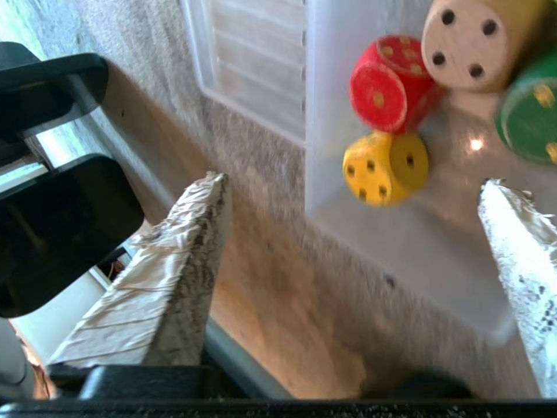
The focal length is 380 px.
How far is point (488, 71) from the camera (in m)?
0.21
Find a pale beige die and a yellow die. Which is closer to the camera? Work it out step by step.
Pale beige die: pixel (480, 32), depth ≈ 20.1 cm
Yellow die: pixel (384, 164), depth ≈ 28.8 cm
Depths: 20.1 < 28.8
Closer: pale beige die
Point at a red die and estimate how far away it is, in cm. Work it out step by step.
Position in the image: (394, 90)
Opposite edges: (371, 44), (413, 130)
Size in pixels = √((413 − 371)² + (130 − 44)²) = 96 px
Physical size ≈ 6.7 cm
Distance = focal length × physical size / size in pixels = 380 × 6.7 / 96 = 26.5 cm
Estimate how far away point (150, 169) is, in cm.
83.7
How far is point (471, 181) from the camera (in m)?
0.30
